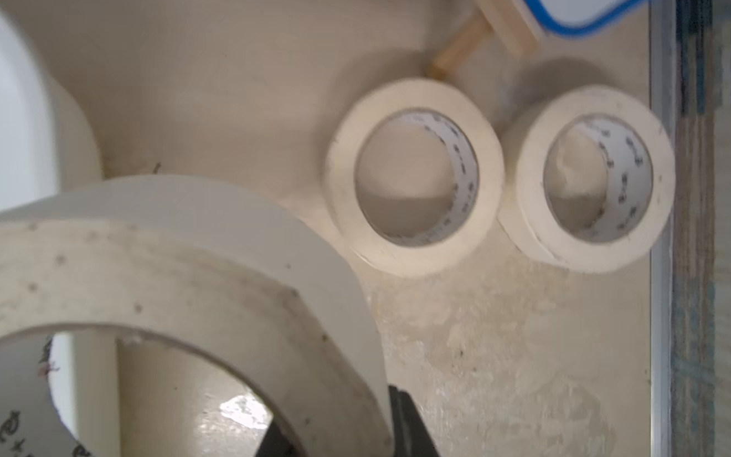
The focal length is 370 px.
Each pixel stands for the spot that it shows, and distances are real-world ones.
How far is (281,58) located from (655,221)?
0.277m

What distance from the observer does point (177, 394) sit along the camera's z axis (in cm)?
25.6

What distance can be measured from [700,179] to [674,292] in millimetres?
101

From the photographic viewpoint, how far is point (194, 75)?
238 millimetres

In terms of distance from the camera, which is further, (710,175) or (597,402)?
(710,175)

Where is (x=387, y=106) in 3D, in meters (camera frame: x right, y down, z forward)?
(0.013, -0.071, 0.227)

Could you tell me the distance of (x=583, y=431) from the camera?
0.312m

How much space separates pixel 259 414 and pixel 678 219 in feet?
1.311

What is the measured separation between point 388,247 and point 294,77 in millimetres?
126

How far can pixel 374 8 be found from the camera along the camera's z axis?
0.255 metres

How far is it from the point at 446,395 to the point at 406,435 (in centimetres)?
22.9

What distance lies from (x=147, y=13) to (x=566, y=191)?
1.054 feet

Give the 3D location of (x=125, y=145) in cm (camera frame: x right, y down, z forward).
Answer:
(-15.9, -5.1, 23.5)

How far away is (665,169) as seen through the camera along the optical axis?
0.869 ft

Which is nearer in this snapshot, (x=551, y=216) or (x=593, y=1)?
(x=593, y=1)

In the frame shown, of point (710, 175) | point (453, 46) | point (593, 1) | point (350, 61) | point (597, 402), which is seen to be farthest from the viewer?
point (710, 175)

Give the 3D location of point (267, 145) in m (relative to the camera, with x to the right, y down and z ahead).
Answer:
(-0.068, -0.054, 0.251)

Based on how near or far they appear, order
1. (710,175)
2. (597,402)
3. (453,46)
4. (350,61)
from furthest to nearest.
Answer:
(710,175) > (597,402) > (350,61) > (453,46)

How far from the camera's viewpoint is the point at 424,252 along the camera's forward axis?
23.9 cm

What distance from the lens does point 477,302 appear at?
288 mm

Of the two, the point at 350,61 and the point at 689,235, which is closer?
the point at 350,61

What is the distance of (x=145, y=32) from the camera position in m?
0.231

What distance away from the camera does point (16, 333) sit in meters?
0.059
